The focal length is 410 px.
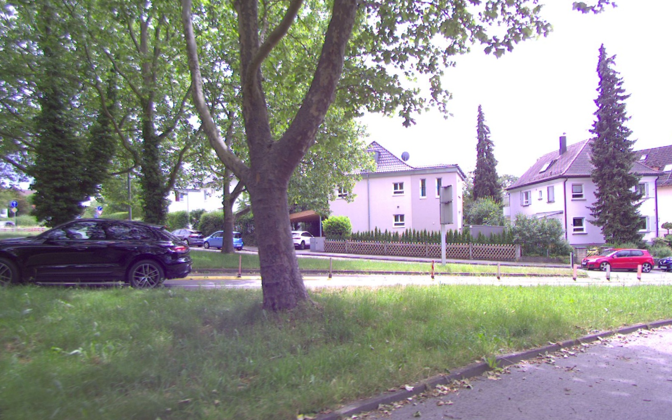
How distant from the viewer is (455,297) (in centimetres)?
767

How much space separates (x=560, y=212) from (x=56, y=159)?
3661 cm

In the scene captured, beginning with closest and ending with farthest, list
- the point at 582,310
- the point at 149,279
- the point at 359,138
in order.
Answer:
the point at 582,310
the point at 149,279
the point at 359,138

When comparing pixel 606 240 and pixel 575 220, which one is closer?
pixel 606 240

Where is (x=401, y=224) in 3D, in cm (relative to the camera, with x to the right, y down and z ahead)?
(596, 132, 3774)

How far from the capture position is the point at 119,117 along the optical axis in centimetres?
2873

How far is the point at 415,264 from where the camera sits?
18563 millimetres

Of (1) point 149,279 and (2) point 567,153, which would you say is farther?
(2) point 567,153

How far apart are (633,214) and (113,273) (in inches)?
1393

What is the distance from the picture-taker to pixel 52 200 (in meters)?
21.1

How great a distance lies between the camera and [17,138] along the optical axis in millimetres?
29005

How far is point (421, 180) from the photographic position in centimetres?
4236

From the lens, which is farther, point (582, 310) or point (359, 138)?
point (359, 138)

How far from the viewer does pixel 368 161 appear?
2154cm

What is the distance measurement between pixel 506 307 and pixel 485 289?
1.73 metres

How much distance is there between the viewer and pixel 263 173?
607 cm

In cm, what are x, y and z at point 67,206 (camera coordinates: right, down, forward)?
(-1423, -17, 2214)

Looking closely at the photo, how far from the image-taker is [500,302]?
708cm

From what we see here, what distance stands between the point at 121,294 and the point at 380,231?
2757cm

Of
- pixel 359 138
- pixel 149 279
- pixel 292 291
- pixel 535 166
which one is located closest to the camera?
pixel 292 291

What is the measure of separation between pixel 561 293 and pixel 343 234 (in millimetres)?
27108

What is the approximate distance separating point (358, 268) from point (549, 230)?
20567 mm

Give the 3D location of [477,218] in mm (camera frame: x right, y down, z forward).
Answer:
(13643, 794, 39653)
